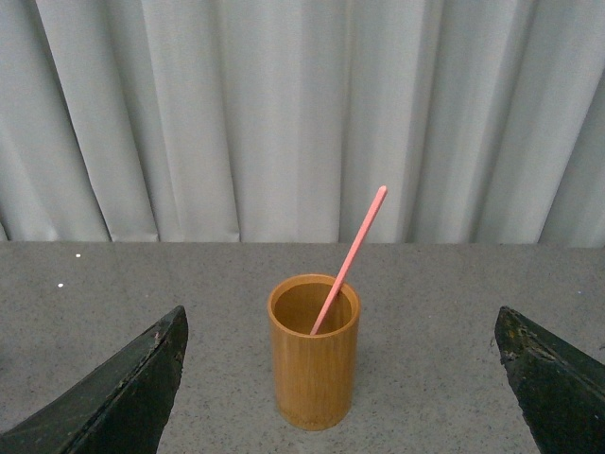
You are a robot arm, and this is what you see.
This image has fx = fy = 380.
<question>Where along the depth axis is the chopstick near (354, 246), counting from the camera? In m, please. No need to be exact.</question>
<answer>Close to 0.33 m.</answer>
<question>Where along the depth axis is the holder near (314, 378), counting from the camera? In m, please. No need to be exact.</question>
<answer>Close to 0.32 m.</answer>
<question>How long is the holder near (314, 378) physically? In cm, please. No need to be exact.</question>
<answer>I make the holder near (314, 378) about 15 cm.</answer>
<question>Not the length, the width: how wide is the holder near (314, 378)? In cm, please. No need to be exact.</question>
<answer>It measures about 7 cm.</answer>
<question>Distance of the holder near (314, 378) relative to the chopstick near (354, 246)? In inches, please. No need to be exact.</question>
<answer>About 5 in, straight-line.</answer>
